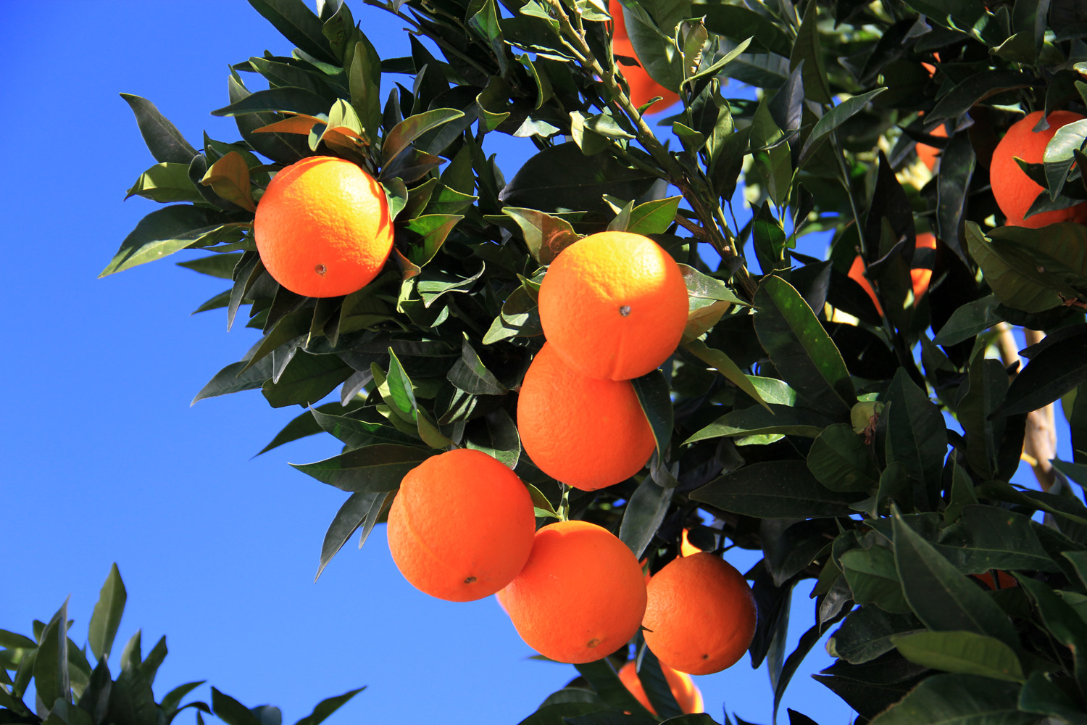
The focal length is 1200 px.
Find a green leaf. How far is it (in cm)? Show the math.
Pixel: (773, 491)
Opposite edges: (693, 491), (851, 498)
Size in the image = sqrt((851 - 693)^2 + (498 - 491)^2) = 158 px
Real size: about 8.9 cm
Depth = focal length * real size / size in the image = 1200 * 8.9 / 158 = 67.6 cm
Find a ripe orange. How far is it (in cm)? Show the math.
Pixel: (461, 525)
Opposite edges: (435, 596), (486, 454)
Size in the image = sqrt((486 - 435)^2 + (596 - 454)^2) = 151 px
Real size: about 7.5 cm
Depth = focal length * real size / size in the image = 1200 * 7.5 / 151 = 59.6 cm
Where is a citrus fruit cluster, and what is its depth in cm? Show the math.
Pixel: (560, 570)
Opposite edges: (393, 504), (746, 644)
Size in the image = sqrt((746 - 393)^2 + (644 - 504)^2) = 380 px
Real size: about 19.7 cm
Depth = focal length * real size / size in the image = 1200 * 19.7 / 380 = 62.2 cm
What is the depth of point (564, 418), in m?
0.600
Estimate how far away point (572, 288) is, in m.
0.569
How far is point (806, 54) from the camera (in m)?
0.790
